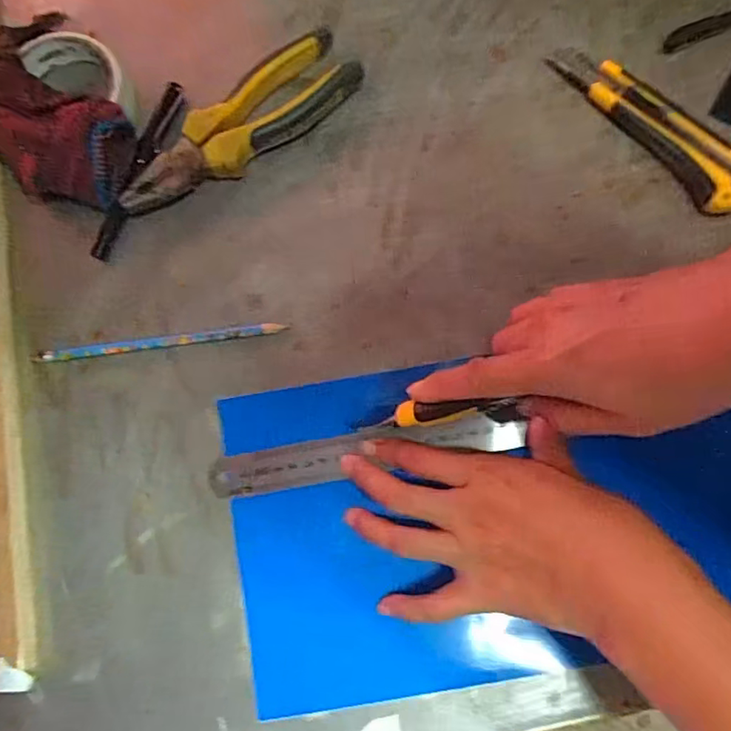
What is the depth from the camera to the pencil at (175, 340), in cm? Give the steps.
Edge pixels: (33, 358), (287, 327)
Physical span across the line of sight: about 17.4 cm
Span in the image = sqrt((287 - 33)^2 + (358 - 327)^2) = 256 px
Focal length: about 570 px
Distance from the camera = focal length * physical span / span in the image = 570 * 17.4 / 256 = 38.7 cm
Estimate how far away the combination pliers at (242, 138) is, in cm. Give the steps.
Edge pixels: (127, 214), (353, 61)
Physical span across the line of sight: about 19.3 cm
Span in the image = sqrt((353 - 127)^2 + (214 - 61)^2) = 273 px
Distance from the camera = focal length * physical span / span in the image = 570 * 19.3 / 273 = 40.3 cm
